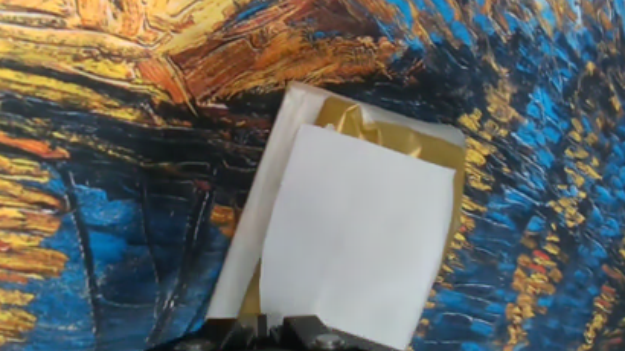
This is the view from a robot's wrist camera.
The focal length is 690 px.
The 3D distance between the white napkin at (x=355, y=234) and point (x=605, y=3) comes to 291 millimetres.
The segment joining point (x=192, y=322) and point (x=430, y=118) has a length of 161 millimetres.
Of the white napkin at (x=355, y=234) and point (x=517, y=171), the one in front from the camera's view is the white napkin at (x=355, y=234).
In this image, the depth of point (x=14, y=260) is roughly 232 millimetres.
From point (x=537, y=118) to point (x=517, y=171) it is 35 millimetres.
